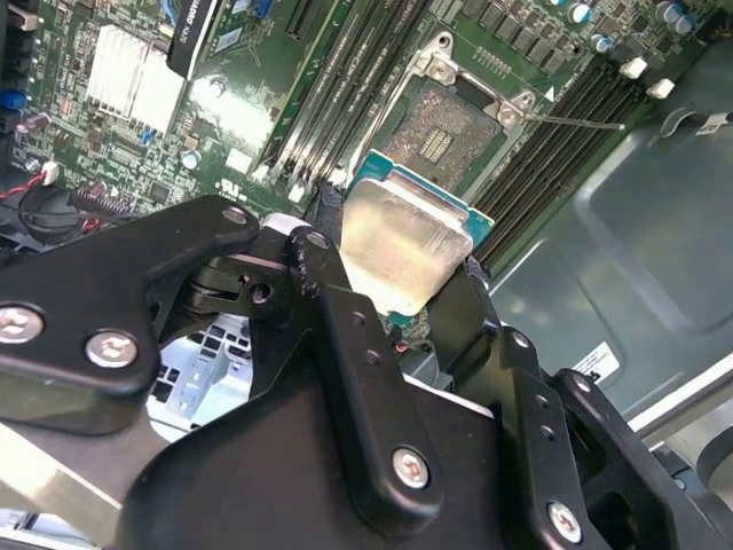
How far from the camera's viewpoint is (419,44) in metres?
0.232

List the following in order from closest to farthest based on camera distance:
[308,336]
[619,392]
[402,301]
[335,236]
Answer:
1. [308,336]
2. [335,236]
3. [402,301]
4. [619,392]

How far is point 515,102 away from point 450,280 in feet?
0.483

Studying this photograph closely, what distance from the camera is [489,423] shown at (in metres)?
0.090

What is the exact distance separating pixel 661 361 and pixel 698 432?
19.4cm

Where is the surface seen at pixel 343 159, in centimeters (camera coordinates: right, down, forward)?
(-1.3, -6.7, 26.8)

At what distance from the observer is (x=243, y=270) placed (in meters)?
0.101

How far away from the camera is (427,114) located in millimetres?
250

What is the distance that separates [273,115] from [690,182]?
0.705 ft

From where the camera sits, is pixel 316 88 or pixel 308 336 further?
pixel 316 88

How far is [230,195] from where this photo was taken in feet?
0.932

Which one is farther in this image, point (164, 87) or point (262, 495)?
point (164, 87)

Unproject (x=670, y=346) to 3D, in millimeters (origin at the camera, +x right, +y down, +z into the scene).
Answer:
(124, 30, 182)

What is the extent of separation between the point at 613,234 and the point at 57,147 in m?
0.319

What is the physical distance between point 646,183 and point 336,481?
0.798 ft

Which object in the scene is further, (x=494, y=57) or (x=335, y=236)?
(x=494, y=57)

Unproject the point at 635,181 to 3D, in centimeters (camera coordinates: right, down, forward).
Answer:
(14.7, -5.0, 24.5)

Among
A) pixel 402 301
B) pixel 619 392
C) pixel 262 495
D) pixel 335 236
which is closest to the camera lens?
pixel 262 495

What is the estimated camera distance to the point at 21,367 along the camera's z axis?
0.172ft

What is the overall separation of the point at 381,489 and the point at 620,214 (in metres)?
0.238

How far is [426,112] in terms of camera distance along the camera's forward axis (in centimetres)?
25.0

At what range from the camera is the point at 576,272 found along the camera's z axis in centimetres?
25.0

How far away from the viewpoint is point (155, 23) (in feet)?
0.751
